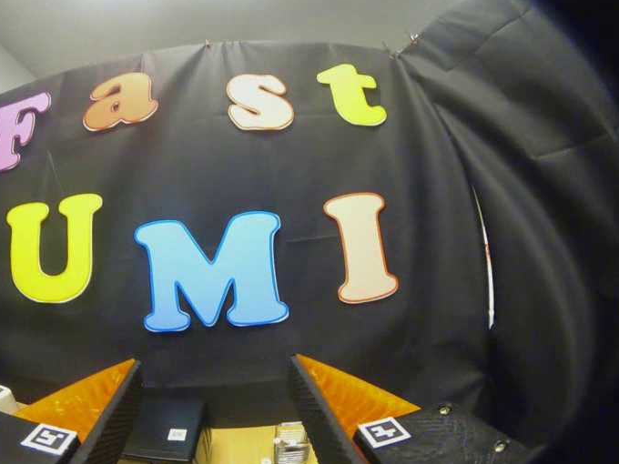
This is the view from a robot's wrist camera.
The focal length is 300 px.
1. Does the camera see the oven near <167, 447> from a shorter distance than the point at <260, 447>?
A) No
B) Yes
B) Yes
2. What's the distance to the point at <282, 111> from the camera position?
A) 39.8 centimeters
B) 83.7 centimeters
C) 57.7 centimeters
B) 83.7 centimeters
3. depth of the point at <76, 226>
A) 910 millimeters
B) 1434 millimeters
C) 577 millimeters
C) 577 millimeters
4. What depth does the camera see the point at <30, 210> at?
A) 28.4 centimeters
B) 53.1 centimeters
B) 53.1 centimeters
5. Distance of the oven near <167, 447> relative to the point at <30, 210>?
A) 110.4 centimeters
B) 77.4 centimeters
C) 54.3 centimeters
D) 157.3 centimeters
B) 77.4 centimeters
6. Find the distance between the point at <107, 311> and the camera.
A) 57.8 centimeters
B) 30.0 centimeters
A) 57.8 centimeters
